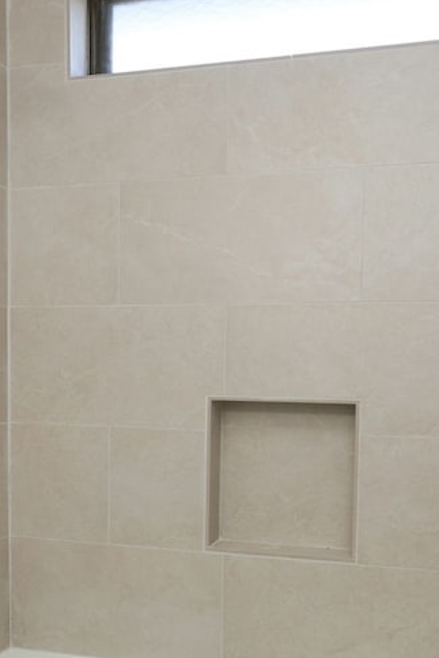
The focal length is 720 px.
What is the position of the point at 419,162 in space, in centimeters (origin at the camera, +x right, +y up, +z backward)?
(49, 39, -178)

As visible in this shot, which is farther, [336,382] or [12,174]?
[12,174]

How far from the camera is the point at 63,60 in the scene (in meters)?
2.10

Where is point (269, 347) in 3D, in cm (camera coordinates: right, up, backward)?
(13, -5, -186)

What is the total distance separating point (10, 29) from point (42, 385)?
98cm

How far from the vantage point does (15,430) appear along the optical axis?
6.81 feet

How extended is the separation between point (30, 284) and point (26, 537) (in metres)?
0.72

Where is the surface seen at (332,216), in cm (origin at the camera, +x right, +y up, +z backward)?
(28, 27, -184)

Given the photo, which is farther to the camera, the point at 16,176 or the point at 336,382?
the point at 16,176

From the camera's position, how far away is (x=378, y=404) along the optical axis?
1.76 metres

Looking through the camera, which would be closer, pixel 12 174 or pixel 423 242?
pixel 423 242

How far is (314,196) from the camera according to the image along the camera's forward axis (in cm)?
185

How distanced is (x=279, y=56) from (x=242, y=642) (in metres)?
1.53

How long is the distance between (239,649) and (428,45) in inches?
62.7

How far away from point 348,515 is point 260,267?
70 cm

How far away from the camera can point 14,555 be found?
2.05 m

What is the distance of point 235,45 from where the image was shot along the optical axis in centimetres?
205

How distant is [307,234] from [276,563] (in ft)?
2.81

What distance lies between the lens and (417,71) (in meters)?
1.80

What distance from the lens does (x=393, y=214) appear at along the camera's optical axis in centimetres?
179

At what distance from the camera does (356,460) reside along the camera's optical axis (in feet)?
5.82
